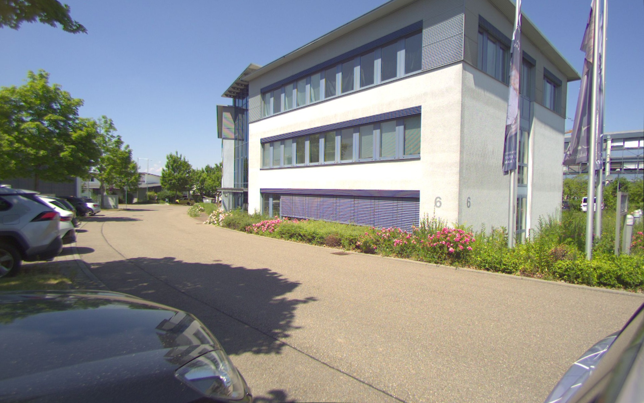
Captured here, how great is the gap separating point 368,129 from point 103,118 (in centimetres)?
3308

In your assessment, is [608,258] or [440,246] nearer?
[608,258]

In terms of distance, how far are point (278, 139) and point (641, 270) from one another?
57.8ft

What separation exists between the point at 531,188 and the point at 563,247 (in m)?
11.2

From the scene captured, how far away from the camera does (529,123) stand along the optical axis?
652 inches

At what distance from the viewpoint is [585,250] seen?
293 inches

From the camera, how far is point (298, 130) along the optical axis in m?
19.0

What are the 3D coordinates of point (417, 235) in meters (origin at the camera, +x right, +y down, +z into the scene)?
(2.93, 1.08, 9.76)

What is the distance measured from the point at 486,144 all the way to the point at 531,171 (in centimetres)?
566

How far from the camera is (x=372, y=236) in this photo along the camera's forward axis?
10.1 m

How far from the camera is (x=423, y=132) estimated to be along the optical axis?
12.9m

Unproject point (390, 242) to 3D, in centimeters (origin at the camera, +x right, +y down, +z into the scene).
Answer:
(217, 127, 988)

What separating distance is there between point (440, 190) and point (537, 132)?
8.30 metres

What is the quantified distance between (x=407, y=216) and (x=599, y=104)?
754cm

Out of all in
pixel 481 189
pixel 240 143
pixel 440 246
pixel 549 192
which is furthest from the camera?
pixel 240 143

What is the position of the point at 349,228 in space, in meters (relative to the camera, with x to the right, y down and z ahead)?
(1.12, 1.05, 11.75)

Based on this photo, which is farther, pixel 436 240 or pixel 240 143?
pixel 240 143

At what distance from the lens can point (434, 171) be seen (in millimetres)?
12593

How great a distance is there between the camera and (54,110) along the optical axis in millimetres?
19662

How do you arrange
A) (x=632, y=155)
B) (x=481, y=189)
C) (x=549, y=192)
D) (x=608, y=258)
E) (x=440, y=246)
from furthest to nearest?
1. (x=632, y=155)
2. (x=549, y=192)
3. (x=481, y=189)
4. (x=440, y=246)
5. (x=608, y=258)

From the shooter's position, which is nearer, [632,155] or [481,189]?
[481,189]

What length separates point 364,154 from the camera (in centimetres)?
1576

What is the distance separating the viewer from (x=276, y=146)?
21.0 metres
